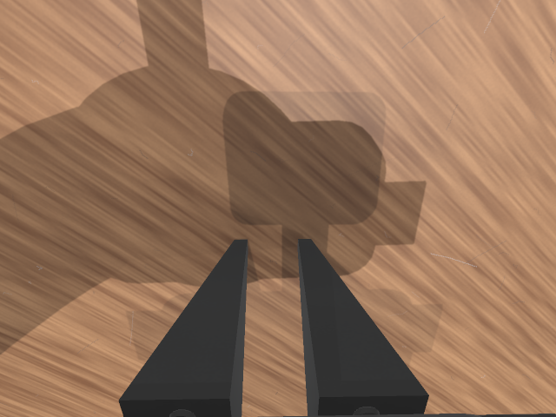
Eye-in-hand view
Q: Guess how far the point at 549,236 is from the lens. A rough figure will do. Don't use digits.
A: Seven inches
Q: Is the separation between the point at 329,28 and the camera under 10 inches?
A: Yes
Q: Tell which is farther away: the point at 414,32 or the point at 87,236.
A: The point at 87,236
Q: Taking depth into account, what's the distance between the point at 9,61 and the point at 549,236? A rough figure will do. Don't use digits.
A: Seven inches
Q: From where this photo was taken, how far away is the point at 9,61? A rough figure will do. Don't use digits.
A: Five inches
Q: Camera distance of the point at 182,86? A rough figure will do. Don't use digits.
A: Five inches
